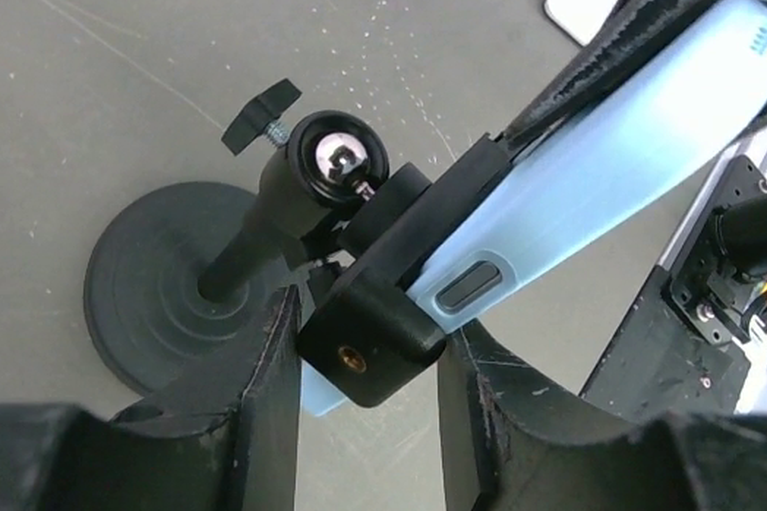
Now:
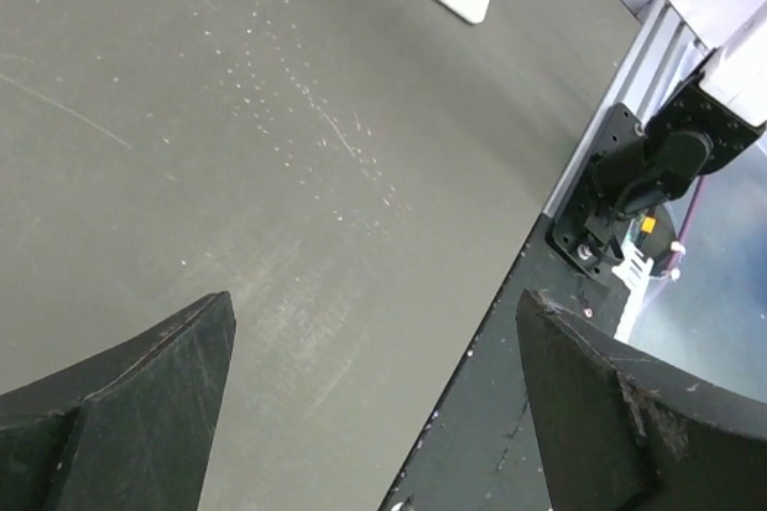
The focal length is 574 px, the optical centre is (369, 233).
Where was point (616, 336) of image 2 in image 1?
[736, 412]
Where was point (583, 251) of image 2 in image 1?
[703, 311]
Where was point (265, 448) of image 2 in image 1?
[346, 495]
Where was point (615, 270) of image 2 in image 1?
[735, 338]
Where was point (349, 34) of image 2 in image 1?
[467, 50]
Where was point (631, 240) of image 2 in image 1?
[752, 308]
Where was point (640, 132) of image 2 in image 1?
[765, 189]
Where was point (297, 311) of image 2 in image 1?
hidden
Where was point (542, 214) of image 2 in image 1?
[657, 266]
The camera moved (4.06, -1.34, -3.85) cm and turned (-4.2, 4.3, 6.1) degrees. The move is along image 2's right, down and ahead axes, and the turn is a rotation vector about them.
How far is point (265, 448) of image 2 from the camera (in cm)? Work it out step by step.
Match in image 1: (346, 495)
Lens distortion: small
Corrected for the turn = (346, 495) rotated by (4.2, -4.3, -6.1) degrees = (329, 450)
Shift in x = 329 - 265 = 64 px
Pixels from centre = 329 - 369 = -40 px
Depth = (focal length * move right - pixels from centre * move ahead) / shift = (574 * 4.06 - (-40) * (-3.85)) / 64 = (2330.44 - 154) / 64 = 2176.44 / 64 = 34.0 cm
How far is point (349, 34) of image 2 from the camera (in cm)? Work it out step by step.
Match in image 1: (467, 50)
Lens distortion: small
Corrected for the turn = (467, 50) rotated by (4.2, -4.3, -6.1) degrees = (403, -3)
Shift in x = 403 - 349 = 54 px
Pixels from centre = 403 - 369 = 34 px
Depth = (focal length * move right - pixels from centre * move ahead) / shift = (574 * 4.06 - 34 * (-3.85)) / 54 = (2330.44 - (-130.9)) / 54 = 2461.34 / 54 = 45.6 cm
